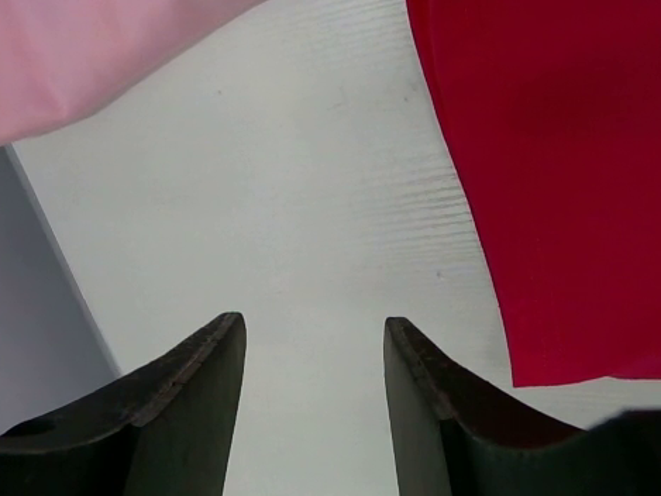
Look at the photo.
the depth at the point at (319, 241)? Tell me briefly.
Somewhere near 26.5 centimeters.
How far does the point at (117, 31) lie from the point of view of this shot? Tell me briefly.
Somewhere near 22.5 centimeters.
Would you say the point at (448, 234) sits under 55 centimeters away from the camera? True or false?
True.
Work out how far the point at (62, 376) is from the camera's viewpoint. Tell me briefly.
Approximately 38.1 centimeters.
Guess how far the point at (537, 283) is from the lens. Answer in a sentence.
It's about 22.8 centimeters away.
What depth would a depth sensor at the camera report for the point at (498, 265)? Tell me briefly.
Approximately 23.3 centimeters.
What depth would a depth sensor at the camera report for the point at (147, 281)? Tell me briefly.
Around 31.9 centimeters.
